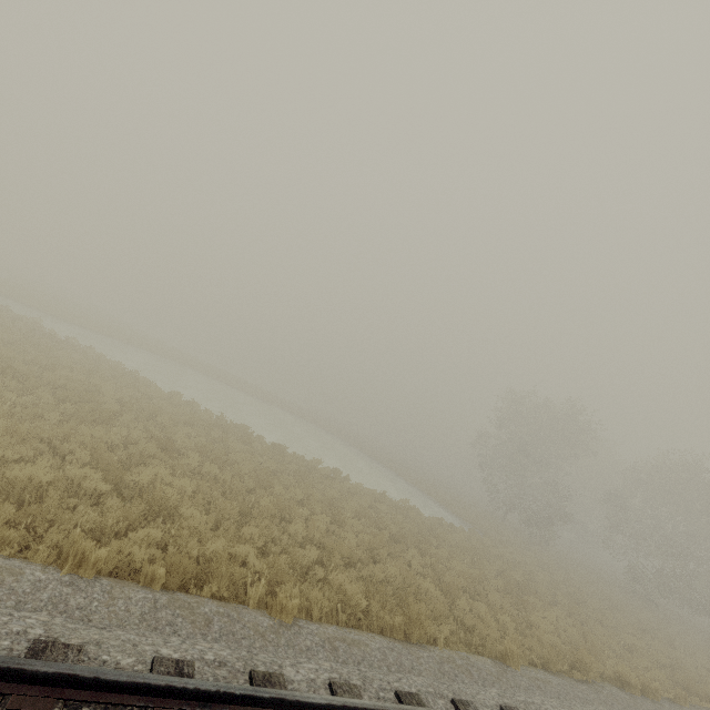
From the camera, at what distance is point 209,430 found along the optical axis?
49.3 feet

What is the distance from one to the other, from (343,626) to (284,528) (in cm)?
347

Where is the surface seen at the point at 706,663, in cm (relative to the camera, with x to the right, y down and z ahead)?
(1638, 1441, 1656)

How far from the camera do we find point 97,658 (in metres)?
3.41

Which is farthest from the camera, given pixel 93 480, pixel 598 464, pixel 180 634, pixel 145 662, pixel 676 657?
pixel 598 464

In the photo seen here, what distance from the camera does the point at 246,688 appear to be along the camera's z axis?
358 centimetres

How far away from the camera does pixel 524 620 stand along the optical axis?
446 inches

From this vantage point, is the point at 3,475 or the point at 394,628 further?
the point at 394,628

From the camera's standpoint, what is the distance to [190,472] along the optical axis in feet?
34.2

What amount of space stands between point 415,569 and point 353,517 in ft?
10.3

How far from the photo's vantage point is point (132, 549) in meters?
5.58

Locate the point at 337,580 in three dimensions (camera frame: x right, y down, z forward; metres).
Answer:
(-0.36, 4.76, 7.48)

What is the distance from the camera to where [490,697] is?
5844 mm

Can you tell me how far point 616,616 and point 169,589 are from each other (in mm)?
22738

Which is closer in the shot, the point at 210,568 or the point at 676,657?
the point at 210,568

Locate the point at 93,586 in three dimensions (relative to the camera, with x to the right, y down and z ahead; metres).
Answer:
(-3.24, 2.87, 4.40)

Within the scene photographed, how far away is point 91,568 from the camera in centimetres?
459

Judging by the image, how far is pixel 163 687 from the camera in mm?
3219

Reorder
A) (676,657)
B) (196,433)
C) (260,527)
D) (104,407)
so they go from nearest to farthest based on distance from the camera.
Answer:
(260,527) < (104,407) < (196,433) < (676,657)

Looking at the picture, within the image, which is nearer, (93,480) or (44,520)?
(44,520)
